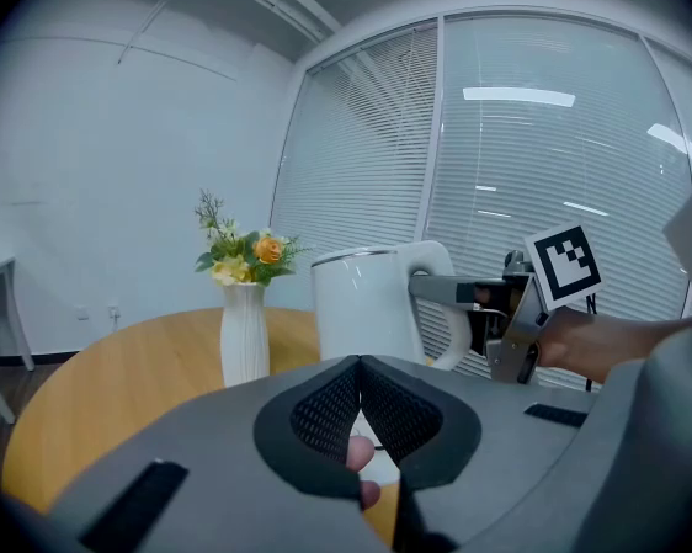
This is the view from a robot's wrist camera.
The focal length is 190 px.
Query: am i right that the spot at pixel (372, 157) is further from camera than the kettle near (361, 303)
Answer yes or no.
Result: yes
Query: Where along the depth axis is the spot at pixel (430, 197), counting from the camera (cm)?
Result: 60.4 centimeters
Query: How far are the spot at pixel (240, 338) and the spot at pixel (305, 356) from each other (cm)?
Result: 24.0 centimeters
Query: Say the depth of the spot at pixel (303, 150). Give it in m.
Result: 1.048 meters
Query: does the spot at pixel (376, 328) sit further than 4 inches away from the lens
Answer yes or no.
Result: yes
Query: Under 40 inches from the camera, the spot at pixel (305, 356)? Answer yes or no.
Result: yes
